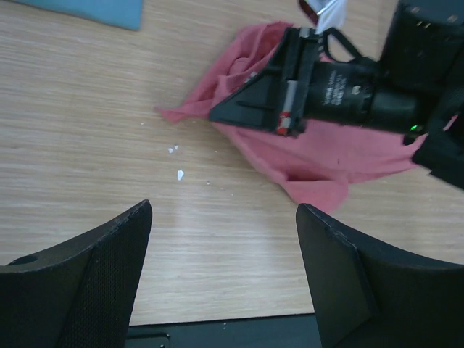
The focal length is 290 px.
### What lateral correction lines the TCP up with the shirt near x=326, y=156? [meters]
right 0.162 m

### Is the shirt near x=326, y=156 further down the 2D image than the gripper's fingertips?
no

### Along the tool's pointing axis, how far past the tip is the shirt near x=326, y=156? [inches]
approx. 9.7 in

